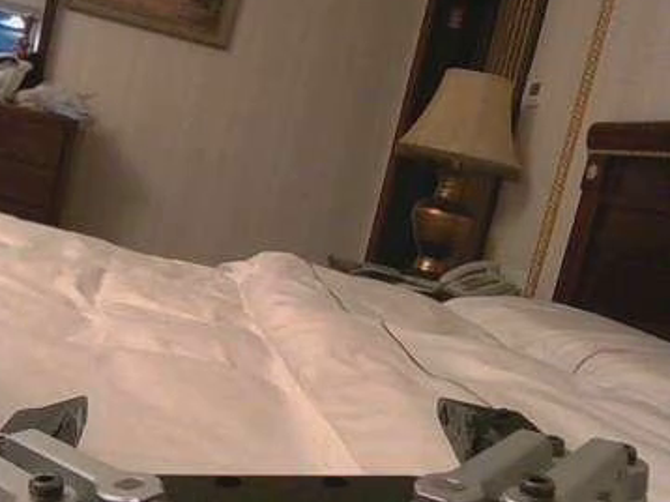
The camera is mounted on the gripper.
| the spot at pixel (x=249, y=117) z-depth | 3.77 m |
| the spot at pixel (x=85, y=212) depth estimate | 3.60 m |
| the spot at pixel (x=169, y=180) → the spot at pixel (x=277, y=109) length | 0.68 m |
